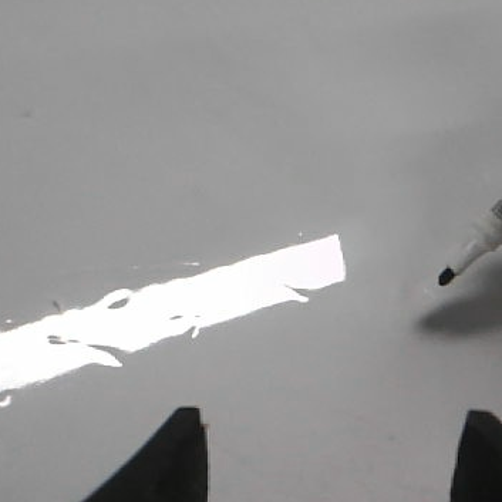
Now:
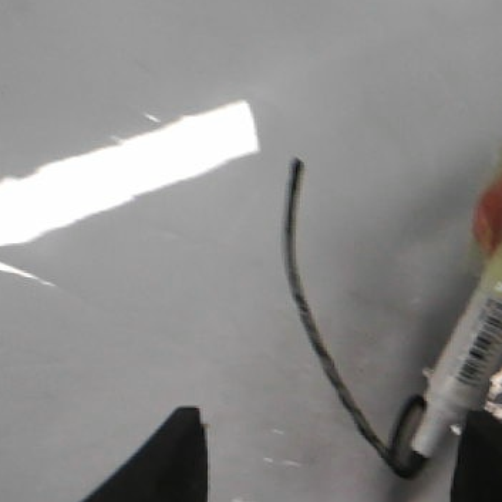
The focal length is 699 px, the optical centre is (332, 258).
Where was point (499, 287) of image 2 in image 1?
moved
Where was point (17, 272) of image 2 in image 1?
hidden
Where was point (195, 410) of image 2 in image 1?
on the gripper
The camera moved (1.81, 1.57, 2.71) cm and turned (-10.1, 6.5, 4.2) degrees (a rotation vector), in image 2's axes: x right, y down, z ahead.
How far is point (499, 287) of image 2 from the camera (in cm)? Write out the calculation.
In image 1: it moved, so can't triangulate
Depth by eye ≈ 18.0 cm
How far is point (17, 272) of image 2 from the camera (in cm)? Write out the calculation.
In image 1: hidden, so can't triangulate
Depth by eye ≈ 19.8 cm
